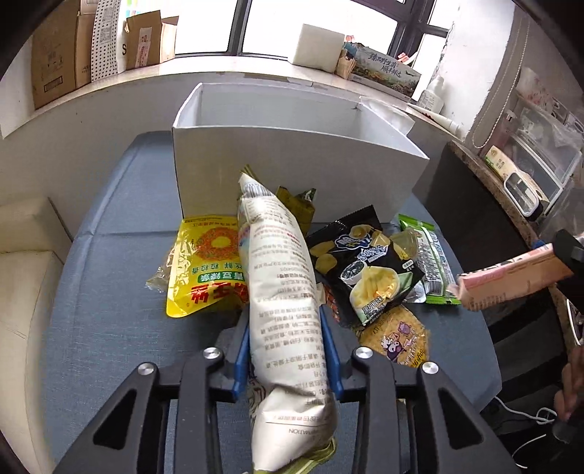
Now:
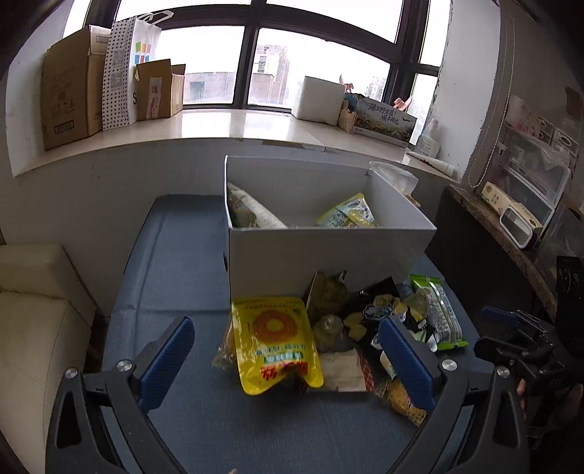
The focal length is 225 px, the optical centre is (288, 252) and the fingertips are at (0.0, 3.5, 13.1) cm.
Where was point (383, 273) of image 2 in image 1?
[363, 201]
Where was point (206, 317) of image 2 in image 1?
[158, 238]
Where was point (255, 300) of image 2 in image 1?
[207, 218]
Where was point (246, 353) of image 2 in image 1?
[181, 272]
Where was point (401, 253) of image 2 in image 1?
[384, 179]
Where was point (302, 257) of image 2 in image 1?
[258, 164]
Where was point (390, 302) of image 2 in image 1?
[368, 233]
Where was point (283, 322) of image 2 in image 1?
[231, 239]
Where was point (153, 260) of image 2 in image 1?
[118, 188]
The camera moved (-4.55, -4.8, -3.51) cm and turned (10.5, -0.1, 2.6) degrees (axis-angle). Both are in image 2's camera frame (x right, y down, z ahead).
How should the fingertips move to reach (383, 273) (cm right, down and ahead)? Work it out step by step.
Same point in image 1: (363, 201)
Lens distortion: too large to triangulate
Estimated depth ≈ 30.9 cm
Right of the camera ≈ 14.1 cm
Down from the camera ≈ 3.0 cm
Offset = (right, down, depth) - fingertips = (14.1, 3.0, 30.9) - (0.0, 3.5, 13.1) = (14.1, -0.5, 17.8) cm
If I closed now, would that point be between the fingertips? no
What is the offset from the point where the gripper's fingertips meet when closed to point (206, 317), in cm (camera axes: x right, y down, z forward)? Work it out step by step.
Same point in image 1: (158, 238)
Lens distortion: too large to triangulate
Estimated depth ≈ 25.2 cm
Right of the camera ≈ -10.0 cm
Down from the camera ≈ 7.9 cm
Offset = (right, down, depth) - fingertips = (-10.0, 7.9, 25.2) - (0.0, 3.5, 13.1) = (-10.0, 4.4, 12.1) cm
If I closed now, would that point be between the fingertips? no
